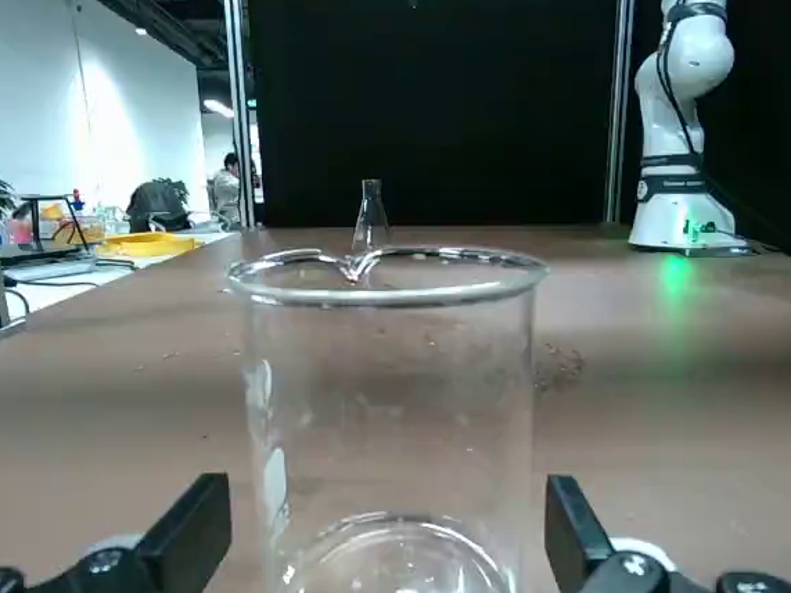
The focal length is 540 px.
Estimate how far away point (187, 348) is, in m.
0.482
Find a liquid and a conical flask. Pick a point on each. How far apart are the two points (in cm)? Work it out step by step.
Liquid: at (384, 572), depth ≈ 16.6 cm
Conical flask: at (371, 209), depth ≈ 107.8 cm
Difference across the image ≈ 29.0 cm
Depth difference = 107.8 - 16.6 = 91.2 cm
Total distance = sqrt(difference across the image^2 + depth difference^2) = sqrt(29.0^2 + 91.2^2) = 95.7 cm
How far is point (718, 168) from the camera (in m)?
1.210
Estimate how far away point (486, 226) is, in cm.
174.1
